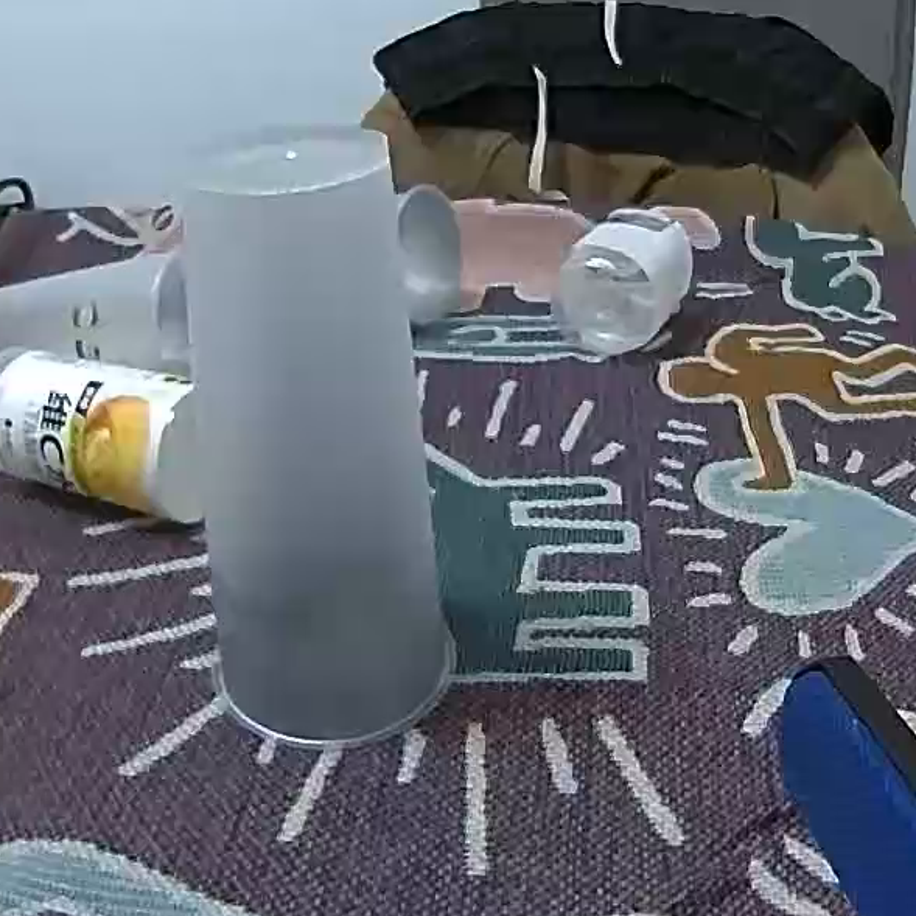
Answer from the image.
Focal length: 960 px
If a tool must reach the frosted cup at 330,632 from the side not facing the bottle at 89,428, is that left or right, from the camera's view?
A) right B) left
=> A) right
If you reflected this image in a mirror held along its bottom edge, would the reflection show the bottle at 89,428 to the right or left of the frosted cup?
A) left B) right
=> A) left
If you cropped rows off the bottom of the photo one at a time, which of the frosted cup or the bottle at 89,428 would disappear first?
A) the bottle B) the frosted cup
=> B) the frosted cup
